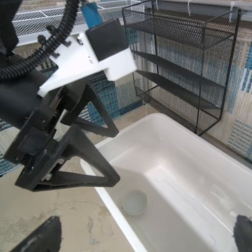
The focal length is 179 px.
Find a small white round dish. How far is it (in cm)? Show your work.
Location: (134, 202)
Edges: (123, 201), (146, 205)
Span in pixels = sqrt((146 - 123)^2 + (205 - 201)^2) = 23 px
Physical span: about 6.2 cm
Distance from the camera = focal length * physical span / span in pixels = 179 * 6.2 / 23 = 48.3 cm
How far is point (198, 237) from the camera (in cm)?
40.6
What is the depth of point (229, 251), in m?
0.38
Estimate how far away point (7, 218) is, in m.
0.47
